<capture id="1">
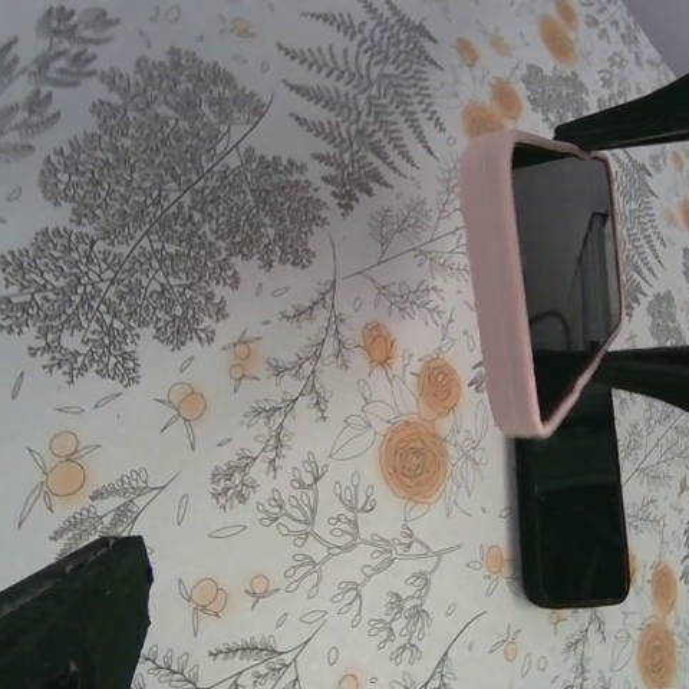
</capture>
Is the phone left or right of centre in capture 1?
Right
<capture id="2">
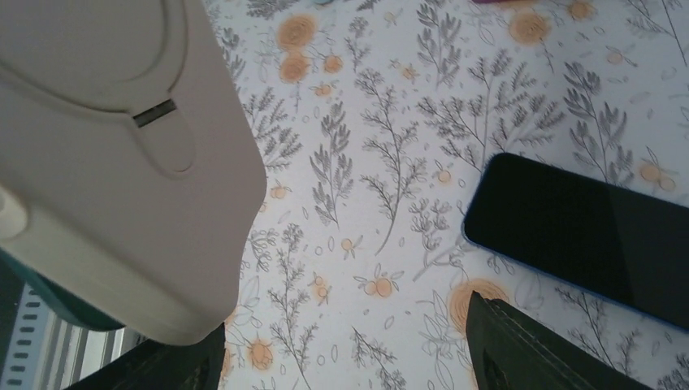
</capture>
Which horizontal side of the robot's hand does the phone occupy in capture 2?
Right
